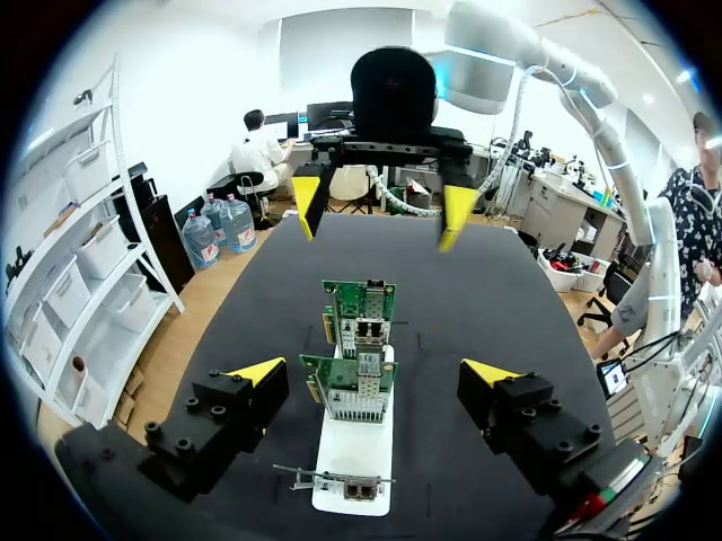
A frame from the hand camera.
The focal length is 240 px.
Which has the larger depth value, the spot at pixel (308, 111) or the spot at pixel (536, 183)? Answer in a sentence.
=> Of the pair the spot at pixel (308, 111) and the spot at pixel (536, 183), the one farther out is the spot at pixel (308, 111).
The spot at pixel (547, 292) is how far from the camera? Answer in a sentence.
=> The distance between the lens and the spot at pixel (547, 292) is 42 cm.
Range to the spot at pixel (226, 179)? Answer in a sentence.
=> From the lens, the spot at pixel (226, 179) is about 201 cm away.
In this image, which is closer: the spot at pixel (507, 244) or the spot at pixel (245, 230)? Answer in a sentence.
=> Of the spot at pixel (507, 244) and the spot at pixel (245, 230), the camera is closer to the spot at pixel (507, 244).
